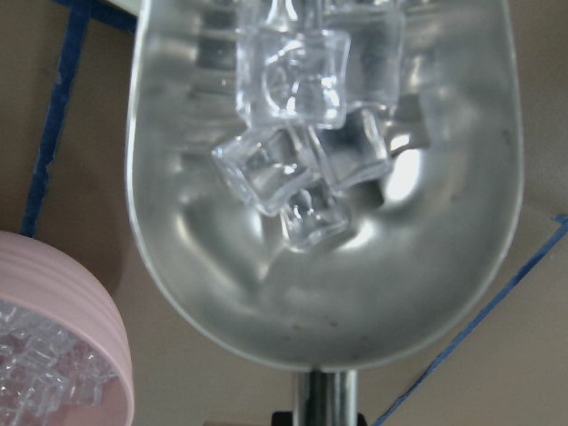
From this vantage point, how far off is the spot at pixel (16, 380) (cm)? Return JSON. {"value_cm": 28.6}
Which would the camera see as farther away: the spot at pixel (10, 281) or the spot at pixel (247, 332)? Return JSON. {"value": "spot at pixel (10, 281)"}
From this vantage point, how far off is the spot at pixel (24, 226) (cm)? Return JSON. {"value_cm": 28.6}
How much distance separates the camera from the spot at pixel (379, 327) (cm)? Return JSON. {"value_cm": 14.1}
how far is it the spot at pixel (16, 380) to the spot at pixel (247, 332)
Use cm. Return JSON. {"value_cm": 24.2}
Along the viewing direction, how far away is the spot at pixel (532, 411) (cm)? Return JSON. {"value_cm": 52.8}
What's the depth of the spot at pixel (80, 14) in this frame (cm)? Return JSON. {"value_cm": 22.2}
